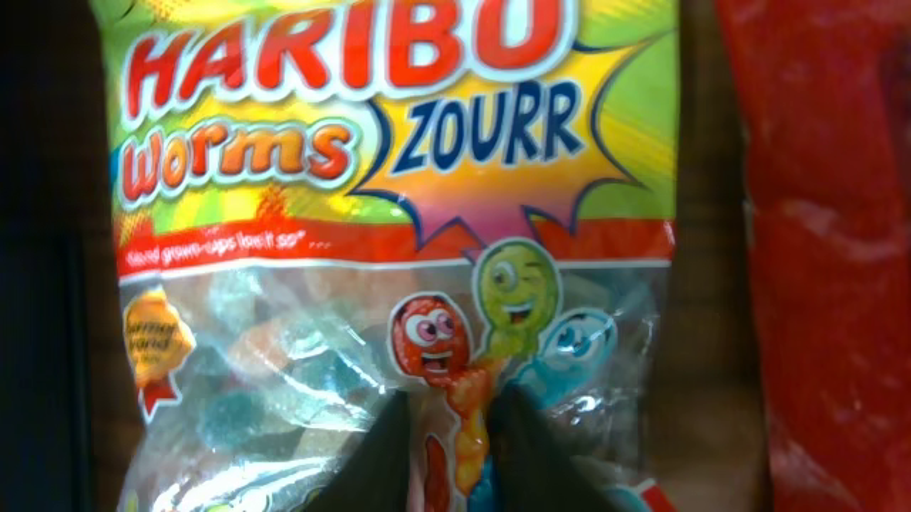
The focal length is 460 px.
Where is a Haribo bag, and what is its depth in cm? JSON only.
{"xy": [393, 158], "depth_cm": 9.4}
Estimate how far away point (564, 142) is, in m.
0.088
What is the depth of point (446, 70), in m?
0.092
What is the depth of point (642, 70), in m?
0.086
